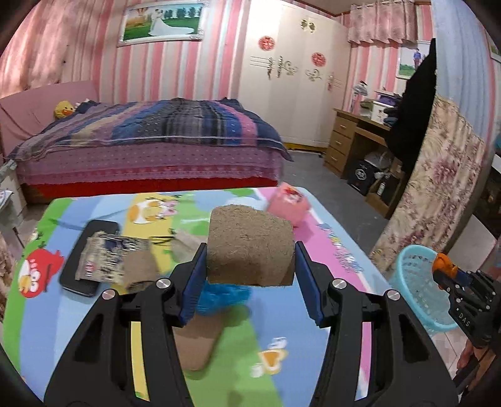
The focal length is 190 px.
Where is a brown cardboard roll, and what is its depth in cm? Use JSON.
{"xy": [249, 243], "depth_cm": 11.5}
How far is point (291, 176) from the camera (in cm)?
183.6
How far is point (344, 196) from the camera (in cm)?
165.0
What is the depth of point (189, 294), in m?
0.075
